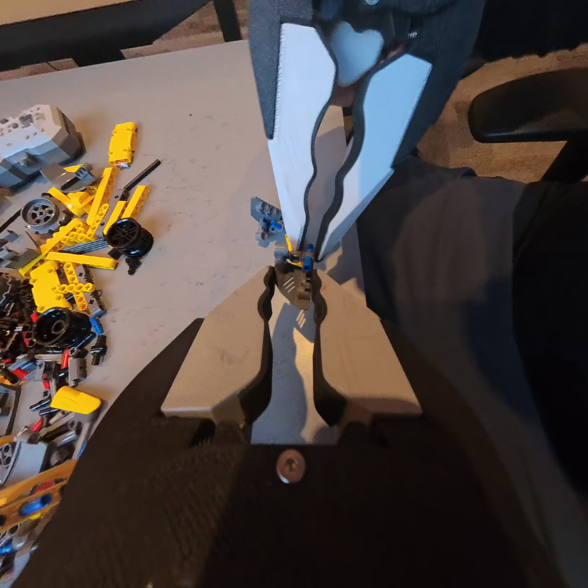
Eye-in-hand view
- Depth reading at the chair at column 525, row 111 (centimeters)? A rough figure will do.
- 27 cm.
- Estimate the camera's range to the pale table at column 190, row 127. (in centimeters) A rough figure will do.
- 28 cm.
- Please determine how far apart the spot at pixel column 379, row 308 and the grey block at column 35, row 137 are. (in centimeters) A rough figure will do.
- 41 cm.
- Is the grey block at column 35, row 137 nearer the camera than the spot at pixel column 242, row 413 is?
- No.
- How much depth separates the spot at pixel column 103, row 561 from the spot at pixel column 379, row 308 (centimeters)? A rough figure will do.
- 26 cm.
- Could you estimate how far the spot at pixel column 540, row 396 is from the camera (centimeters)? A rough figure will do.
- 21 cm.
